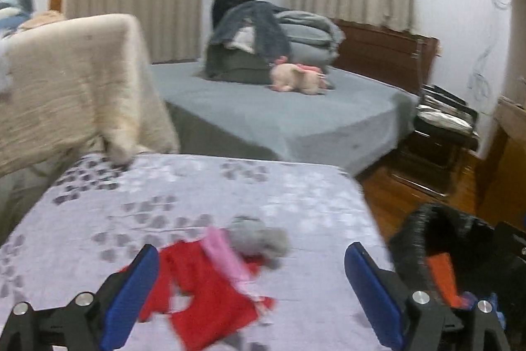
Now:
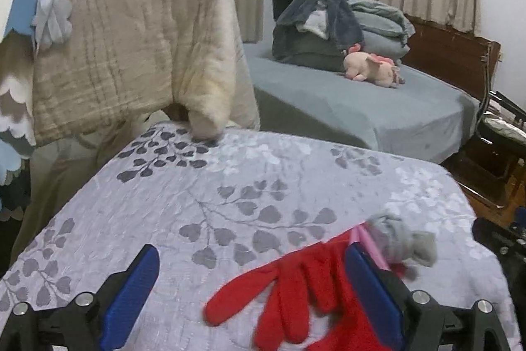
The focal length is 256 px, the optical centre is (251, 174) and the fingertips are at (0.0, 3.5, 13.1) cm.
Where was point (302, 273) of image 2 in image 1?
[169, 264]
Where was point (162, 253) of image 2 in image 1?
[81, 254]
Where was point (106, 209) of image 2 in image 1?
[45, 226]
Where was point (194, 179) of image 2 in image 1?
[107, 199]
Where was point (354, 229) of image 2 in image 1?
[209, 229]
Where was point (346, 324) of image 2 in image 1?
[197, 300]
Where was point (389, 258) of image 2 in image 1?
[242, 251]
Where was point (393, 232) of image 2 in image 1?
[241, 229]
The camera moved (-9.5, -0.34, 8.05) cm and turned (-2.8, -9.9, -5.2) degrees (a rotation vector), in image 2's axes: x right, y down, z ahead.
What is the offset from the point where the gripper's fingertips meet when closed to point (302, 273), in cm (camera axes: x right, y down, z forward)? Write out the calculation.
Same point in image 1: (169, 264)
Lens distortion: too large to triangulate
Depth by eye ≈ 19.9 cm
Right of the camera ≈ 4.3 cm
Down from the camera ≈ 8.2 cm
From the fingertips = (right, down, depth) - fingertips = (4.3, 8.2, 19.9) - (0.0, 3.5, 13.1) = (4.3, 4.7, 6.8) cm
Between the fingers? no
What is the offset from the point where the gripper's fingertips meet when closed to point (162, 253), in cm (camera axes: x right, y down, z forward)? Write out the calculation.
Same point in image 1: (81, 254)
Lens distortion: too large to triangulate
Depth by eye ≈ 22.5 cm
Right of the camera ≈ -8.5 cm
Down from the camera ≈ 7.5 cm
From the fingertips = (right, down, depth) - fingertips = (-8.5, 7.5, 22.5) - (0.0, 3.5, 13.1) = (-8.5, 4.0, 9.4) cm
Between the fingers? no
